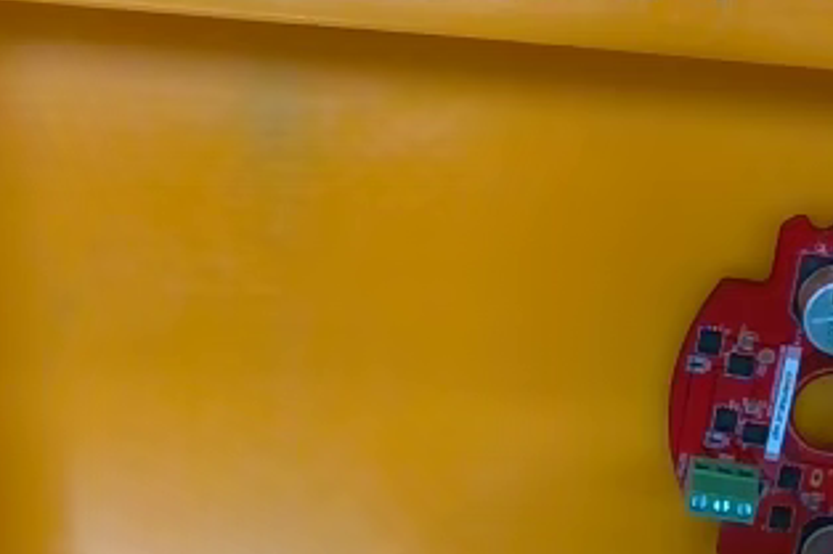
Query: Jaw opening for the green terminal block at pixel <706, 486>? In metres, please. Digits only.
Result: 0.016
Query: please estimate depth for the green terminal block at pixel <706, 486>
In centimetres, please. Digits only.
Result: 23.5
